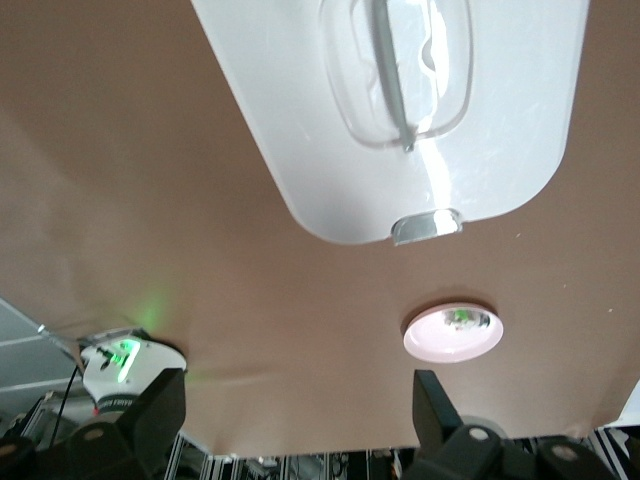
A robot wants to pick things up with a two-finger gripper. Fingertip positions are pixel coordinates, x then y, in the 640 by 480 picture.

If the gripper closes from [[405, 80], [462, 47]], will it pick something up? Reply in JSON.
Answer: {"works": false, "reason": "finger_hits_object"}

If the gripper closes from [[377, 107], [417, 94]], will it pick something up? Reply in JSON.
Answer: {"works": true}

